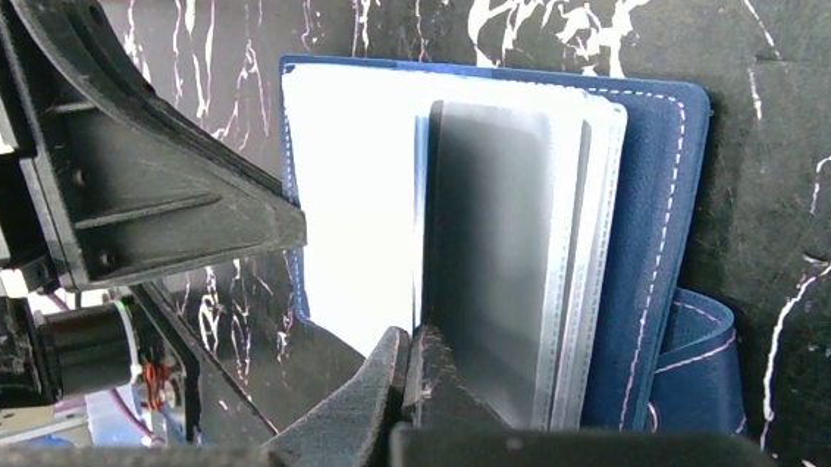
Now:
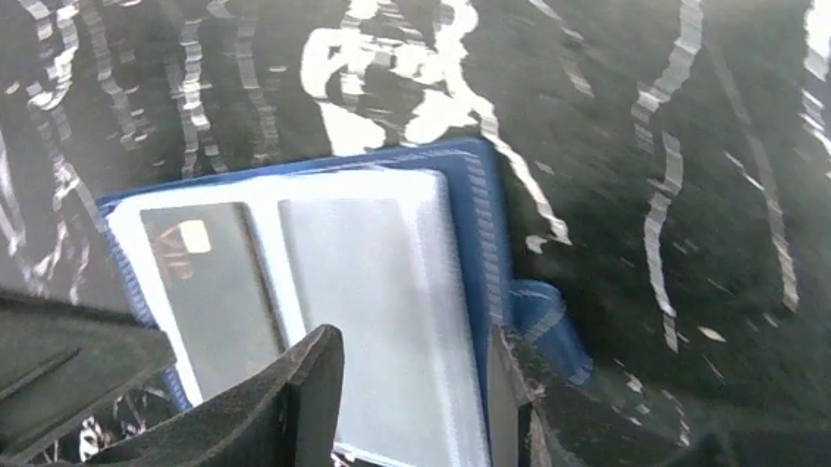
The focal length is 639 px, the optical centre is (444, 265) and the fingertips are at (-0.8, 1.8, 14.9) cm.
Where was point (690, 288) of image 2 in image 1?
[809, 400]
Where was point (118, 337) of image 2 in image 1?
[258, 200]
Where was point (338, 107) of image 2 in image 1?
[486, 57]
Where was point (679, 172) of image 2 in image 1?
out of view
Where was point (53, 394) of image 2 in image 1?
[185, 231]
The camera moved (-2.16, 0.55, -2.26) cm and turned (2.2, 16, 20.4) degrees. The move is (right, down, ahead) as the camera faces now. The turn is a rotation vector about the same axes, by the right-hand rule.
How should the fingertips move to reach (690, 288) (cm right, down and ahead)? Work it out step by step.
Match in image 1: (809, 400)
Lens distortion: small
Corrected for the turn = (809, 400) rotated by (-2.2, -16, -20.4) degrees = (629, 317)
Parallax in x = 629 − 690 = -61 px
Pixels from centre = 629 − 444 = 185 px
Depth = (focal length × move right − pixels from centre × move ahead) ÷ parallax = (639 × (-2.16) − 185 × (-2.26)) ÷ (-61) = (-1380.24 − (-418.1)) ÷ (-61) = -962.14 ÷ (-61) = 15.8 cm
Right of the camera = (x − centre x) × depth ÷ focal length = (690 − 444) × 15.8 ÷ 639 = 6.1 cm
Down from the camera = (y − centre y) × depth ÷ focal length = (288 − 265) × 15.8 ÷ 639 = 0.6 cm
From the fingertips = (right, down, depth) − fingertips = (6.1, 0.6, 15.8) − (-0.8, 1.8, 14.9) = (6.9, -1.2, 0.9) cm
Is that point where the fingertips would close? no
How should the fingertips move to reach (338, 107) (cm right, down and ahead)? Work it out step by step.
Match in image 1: (486, 57)
Lens distortion: small
Corrected for the turn = (486, 57) rotated by (-2.2, -16, -20.4) degrees = (236, 107)
Parallax in x = 236 − 338 = -102 px
Pixels from centre = 236 − 444 = -208 px
Depth = (focal length × move right − pixels from centre × move ahead) ÷ parallax = (639 × (-2.16) − (-208) × (-2.26)) ÷ (-102) = (-1380.24 − 470.08) ÷ (-102) = -1850.32 ÷ (-102) = 18.1 cm
Right of the camera = (x − centre x) × depth ÷ focal length = (338 − 444) × 18.1 ÷ 639 = -3.0 cm
Down from the camera = (y − centre y) × depth ÷ focal length = (107 − 265) × 18.1 ÷ 639 = -4.5 cm
From the fingertips = (right, down, depth) − fingertips = (-3.0, -4.5, 18.1) − (-0.8, 1.8, 14.9) = (-2.2, -6.3, 3.2) cm
Is that point where the fingertips would close? no
